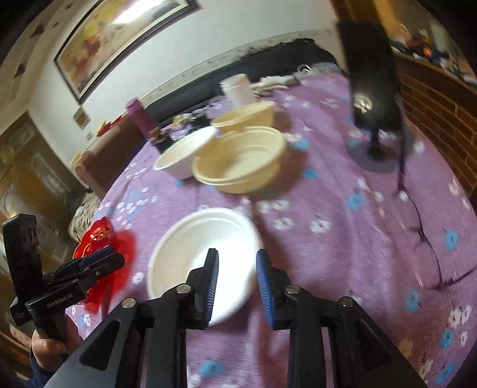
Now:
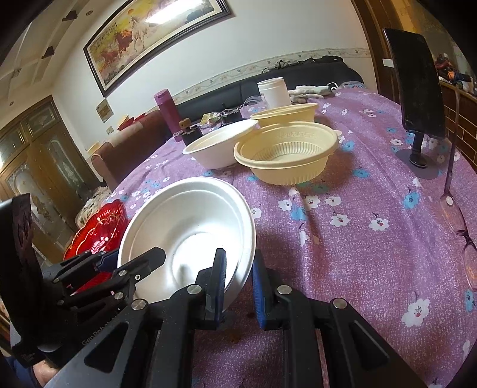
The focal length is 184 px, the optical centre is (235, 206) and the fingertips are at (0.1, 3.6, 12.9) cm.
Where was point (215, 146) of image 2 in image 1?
[178, 163]
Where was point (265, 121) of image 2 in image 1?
[224, 129]
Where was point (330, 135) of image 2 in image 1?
[280, 141]
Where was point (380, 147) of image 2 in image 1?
[333, 144]
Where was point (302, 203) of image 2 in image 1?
[252, 209]
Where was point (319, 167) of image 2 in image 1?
[268, 174]
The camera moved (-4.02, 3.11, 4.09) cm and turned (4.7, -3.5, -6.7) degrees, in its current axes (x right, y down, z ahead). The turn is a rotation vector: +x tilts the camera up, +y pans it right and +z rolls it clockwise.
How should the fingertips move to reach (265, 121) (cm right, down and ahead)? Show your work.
Same point in image 1: (224, 129)
Lens distortion: too large to triangulate
Depth ~ 29.9 cm
Right of the camera ~ 5.4 cm
Down from the camera ~ -15.0 cm
Offset = (right, down, depth) - fingertips = (5.4, -15.0, 29.9) - (0.1, 3.6, 12.9) = (5.3, -18.6, 17.0) cm
Between the fingers? no
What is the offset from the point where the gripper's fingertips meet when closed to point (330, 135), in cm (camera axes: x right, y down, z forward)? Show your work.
Same point in image 1: (280, 141)
Lens distortion: too large to triangulate
Depth ~ 21.3 cm
Right of the camera ~ 13.0 cm
Down from the camera ~ -9.6 cm
Offset = (right, down, depth) - fingertips = (13.0, -9.6, 21.3) - (0.1, 3.6, 12.9) = (12.9, -13.2, 8.4) cm
Between the fingers? no
